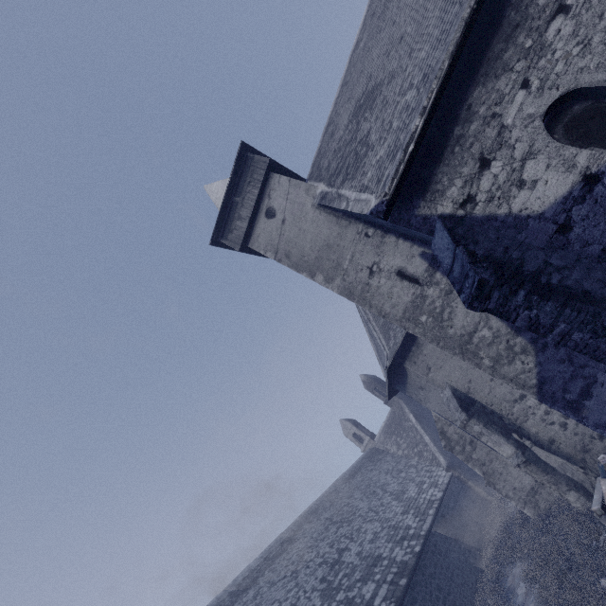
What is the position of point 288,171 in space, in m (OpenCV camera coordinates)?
(-0.61, -5.47, 12.65)

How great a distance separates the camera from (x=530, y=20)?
16.6ft

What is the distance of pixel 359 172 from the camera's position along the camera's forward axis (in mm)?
8055

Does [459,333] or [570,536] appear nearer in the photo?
[459,333]

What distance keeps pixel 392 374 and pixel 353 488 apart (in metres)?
13.2

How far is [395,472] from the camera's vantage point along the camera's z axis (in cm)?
2261

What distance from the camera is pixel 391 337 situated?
13211mm

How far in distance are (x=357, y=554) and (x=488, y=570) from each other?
5713mm

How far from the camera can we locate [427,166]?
6023mm

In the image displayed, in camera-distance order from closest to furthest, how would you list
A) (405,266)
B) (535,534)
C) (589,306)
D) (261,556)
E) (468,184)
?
(589,306), (468,184), (405,266), (535,534), (261,556)

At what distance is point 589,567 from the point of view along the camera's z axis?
7.28 m

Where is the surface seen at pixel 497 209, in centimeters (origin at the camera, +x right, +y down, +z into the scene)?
(342, -164, 533)

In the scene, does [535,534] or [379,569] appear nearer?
[535,534]

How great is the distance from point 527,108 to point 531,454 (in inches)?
389

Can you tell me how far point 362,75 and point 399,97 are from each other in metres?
3.84

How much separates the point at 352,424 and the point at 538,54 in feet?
103

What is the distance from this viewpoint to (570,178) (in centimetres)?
477

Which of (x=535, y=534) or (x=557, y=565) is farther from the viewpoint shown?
(x=535, y=534)

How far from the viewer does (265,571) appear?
16109 mm

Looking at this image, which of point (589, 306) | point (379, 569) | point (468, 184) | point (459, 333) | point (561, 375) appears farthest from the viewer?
point (379, 569)

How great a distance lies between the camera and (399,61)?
7.62 m

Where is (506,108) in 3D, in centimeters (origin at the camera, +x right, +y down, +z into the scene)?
(353, -338, 527)

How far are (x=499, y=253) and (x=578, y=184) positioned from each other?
1556 mm
